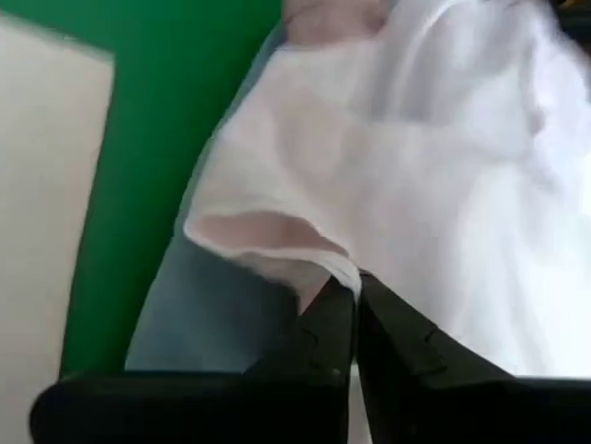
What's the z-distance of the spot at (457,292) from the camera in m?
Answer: ~0.136 meters.
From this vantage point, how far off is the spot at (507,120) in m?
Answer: ~0.168 meters.
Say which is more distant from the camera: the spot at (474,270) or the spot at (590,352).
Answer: The spot at (590,352).
